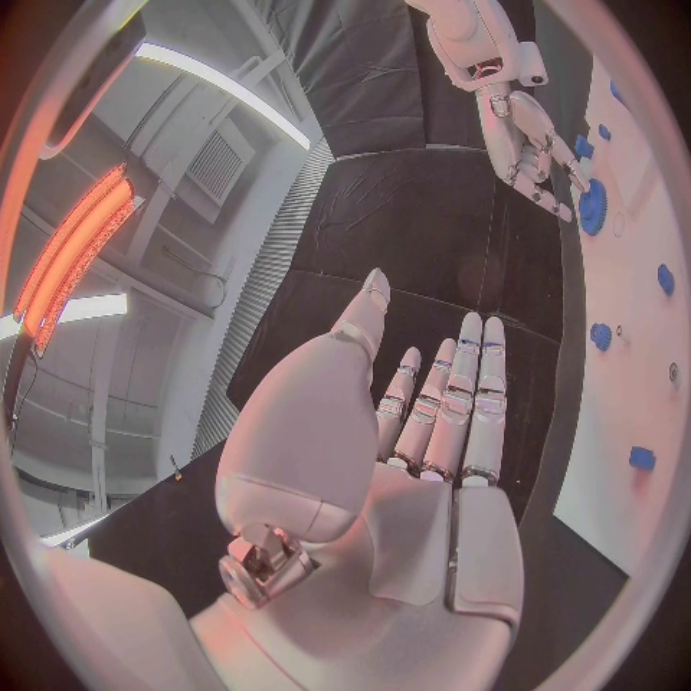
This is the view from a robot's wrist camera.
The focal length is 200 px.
Input: Is it the spot at (222, 362) or the spot at (429, 347) that's closer to the camera?
Output: The spot at (429, 347)
Input: distance from camera to the spot at (202, 421)? Answer in m.
Output: 1.29 m
Input: Let me know the depth of the spot at (218, 177). Answer in m.
Output: 1.38 m
Input: Work out whether the spot at (398, 222) or the spot at (330, 143) is the more distant one.
Output: The spot at (330, 143)
Input: The spot at (223, 156) closer than 3 m to the lens? Yes or no?
Output: Yes
